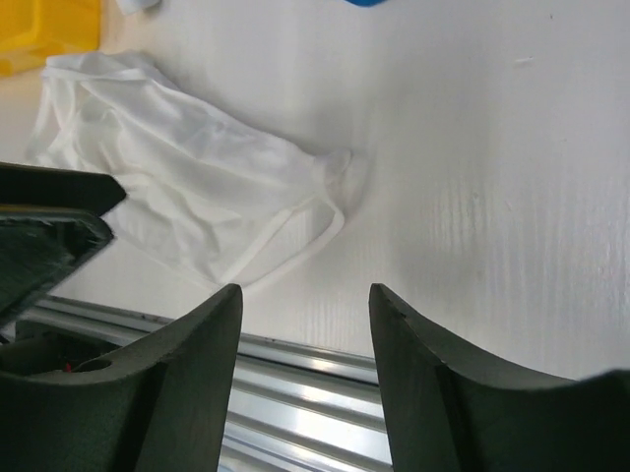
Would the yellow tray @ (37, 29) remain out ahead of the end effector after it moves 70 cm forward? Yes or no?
No
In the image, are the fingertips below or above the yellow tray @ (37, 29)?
Below
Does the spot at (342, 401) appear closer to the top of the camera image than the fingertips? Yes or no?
No
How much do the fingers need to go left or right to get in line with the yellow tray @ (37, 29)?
24.2 cm to the left
